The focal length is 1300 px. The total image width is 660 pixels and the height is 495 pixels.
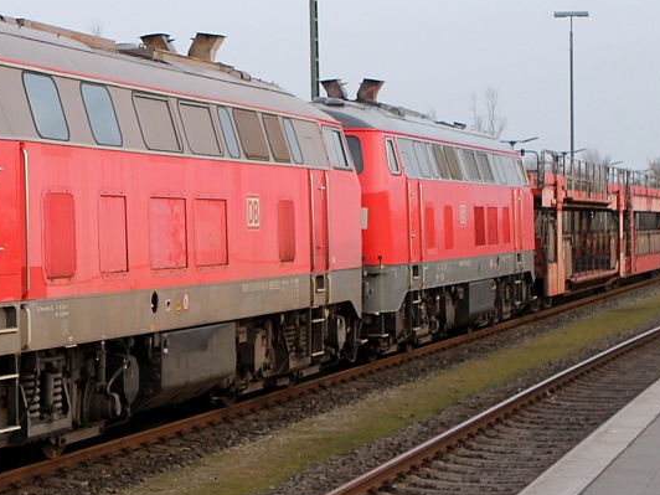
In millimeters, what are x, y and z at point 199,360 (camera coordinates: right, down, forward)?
(-1370, 1179, 13651)

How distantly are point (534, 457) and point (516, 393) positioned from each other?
171 inches

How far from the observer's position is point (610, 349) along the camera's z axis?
2185 cm

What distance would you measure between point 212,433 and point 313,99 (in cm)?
898

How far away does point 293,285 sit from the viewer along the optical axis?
1619 cm

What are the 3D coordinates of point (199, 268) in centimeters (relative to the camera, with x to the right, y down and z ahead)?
(-135, 22, 1342)

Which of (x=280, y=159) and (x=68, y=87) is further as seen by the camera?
(x=280, y=159)

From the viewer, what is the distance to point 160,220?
1258 cm

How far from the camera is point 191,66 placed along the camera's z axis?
578 inches

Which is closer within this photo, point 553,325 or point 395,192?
point 395,192

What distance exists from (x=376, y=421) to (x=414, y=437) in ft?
5.08

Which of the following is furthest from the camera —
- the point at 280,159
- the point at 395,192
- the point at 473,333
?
the point at 473,333

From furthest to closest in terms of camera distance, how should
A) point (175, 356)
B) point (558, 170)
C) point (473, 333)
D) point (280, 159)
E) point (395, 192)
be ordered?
point (558, 170) → point (473, 333) → point (395, 192) → point (280, 159) → point (175, 356)

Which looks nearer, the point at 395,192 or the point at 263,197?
the point at 263,197

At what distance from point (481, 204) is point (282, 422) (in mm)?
12345

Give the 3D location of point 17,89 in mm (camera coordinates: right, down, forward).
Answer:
(-2522, -1270, 10301)

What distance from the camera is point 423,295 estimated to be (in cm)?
2339

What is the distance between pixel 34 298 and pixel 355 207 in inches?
352

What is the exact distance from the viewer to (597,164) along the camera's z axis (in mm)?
41868

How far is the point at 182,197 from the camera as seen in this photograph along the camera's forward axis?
1304 centimetres

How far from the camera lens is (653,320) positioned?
29.4m

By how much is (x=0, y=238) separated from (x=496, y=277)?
19.2m

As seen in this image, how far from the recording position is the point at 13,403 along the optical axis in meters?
10.4
